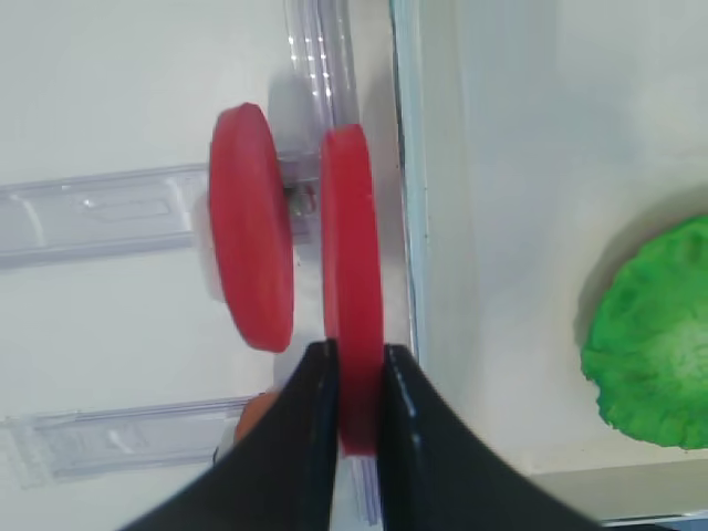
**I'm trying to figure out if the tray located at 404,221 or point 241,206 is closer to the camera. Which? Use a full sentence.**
Between the tray located at 404,221 and point 241,206, the one that comes first in depth is point 241,206.

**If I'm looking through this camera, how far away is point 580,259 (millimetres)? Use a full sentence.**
The camera sees point 580,259 at a depth of 234 mm.

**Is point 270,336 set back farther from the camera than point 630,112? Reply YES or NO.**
NO

